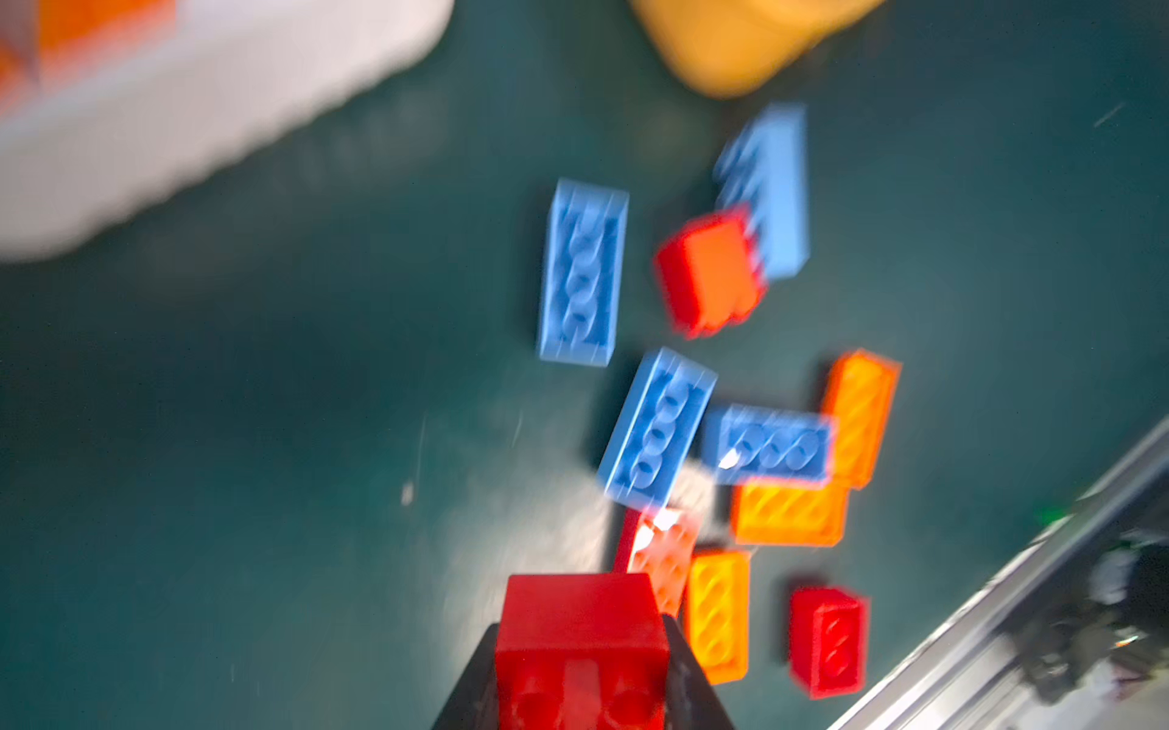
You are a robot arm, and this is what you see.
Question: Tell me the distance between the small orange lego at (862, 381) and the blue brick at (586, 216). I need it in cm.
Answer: It's about 17.8 centimetres.

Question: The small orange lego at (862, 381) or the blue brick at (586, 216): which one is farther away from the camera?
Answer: That would be the small orange lego.

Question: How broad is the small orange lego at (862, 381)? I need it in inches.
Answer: I'd estimate 1.6 inches.

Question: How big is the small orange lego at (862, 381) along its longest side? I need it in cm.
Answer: Probably 6.9 centimetres.

